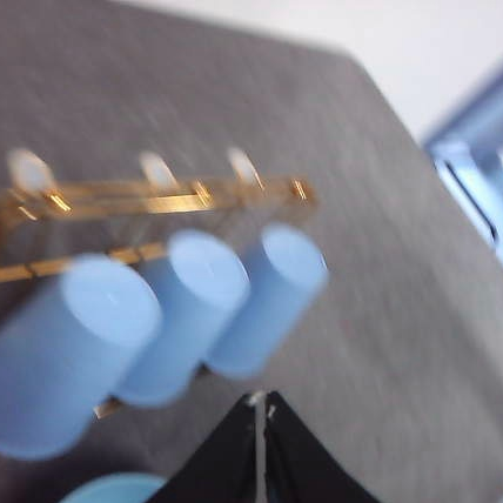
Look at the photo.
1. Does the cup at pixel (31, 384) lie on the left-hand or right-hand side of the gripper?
Left
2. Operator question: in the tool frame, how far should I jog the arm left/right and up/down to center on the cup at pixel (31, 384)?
122 millimetres to the left / 78 millimetres down
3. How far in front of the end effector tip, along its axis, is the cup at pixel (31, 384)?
141 millimetres
